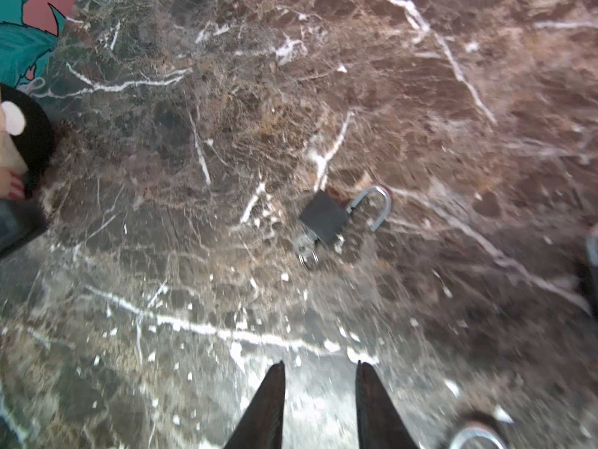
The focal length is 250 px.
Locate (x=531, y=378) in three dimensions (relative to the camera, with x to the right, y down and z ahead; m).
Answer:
(0.137, 0.085, 0.134)

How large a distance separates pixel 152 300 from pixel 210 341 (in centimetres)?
7.5

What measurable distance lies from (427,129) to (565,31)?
4.18 inches

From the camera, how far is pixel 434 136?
183 millimetres

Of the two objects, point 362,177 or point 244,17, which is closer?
point 362,177

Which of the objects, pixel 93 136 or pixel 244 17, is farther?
pixel 93 136

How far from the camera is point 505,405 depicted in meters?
0.14

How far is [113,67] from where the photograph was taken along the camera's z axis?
348 millimetres

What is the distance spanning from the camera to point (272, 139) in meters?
0.24

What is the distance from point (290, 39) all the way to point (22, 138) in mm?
325

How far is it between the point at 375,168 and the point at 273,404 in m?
0.17

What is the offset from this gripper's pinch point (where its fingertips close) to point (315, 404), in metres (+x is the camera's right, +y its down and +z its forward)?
(0.006, 0.067, 0.083)

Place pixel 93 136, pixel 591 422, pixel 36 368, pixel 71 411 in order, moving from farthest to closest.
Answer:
1. pixel 93 136
2. pixel 36 368
3. pixel 71 411
4. pixel 591 422

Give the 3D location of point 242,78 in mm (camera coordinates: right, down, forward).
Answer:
(-56, -138, 264)

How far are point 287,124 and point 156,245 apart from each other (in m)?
0.17

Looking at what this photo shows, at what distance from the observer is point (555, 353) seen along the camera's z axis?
5.21 inches

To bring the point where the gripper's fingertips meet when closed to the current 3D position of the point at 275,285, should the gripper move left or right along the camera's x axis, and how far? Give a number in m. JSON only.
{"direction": "left", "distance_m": 0.024}

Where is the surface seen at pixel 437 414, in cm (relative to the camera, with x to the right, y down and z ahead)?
(8.7, 11.2, 14.8)

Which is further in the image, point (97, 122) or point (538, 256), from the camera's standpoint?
point (97, 122)

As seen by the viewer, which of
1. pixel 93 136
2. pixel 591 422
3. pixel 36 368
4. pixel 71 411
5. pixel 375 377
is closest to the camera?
pixel 375 377

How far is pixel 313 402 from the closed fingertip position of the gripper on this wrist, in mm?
107

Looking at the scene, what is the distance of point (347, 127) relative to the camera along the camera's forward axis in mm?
210

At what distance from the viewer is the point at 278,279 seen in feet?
0.68

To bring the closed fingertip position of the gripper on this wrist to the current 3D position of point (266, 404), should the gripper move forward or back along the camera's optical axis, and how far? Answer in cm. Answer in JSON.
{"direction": "back", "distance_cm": 2.3}

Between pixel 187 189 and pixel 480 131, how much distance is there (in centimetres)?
25.8

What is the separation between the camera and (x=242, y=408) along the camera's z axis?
0.20 m

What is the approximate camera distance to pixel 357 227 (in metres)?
0.19
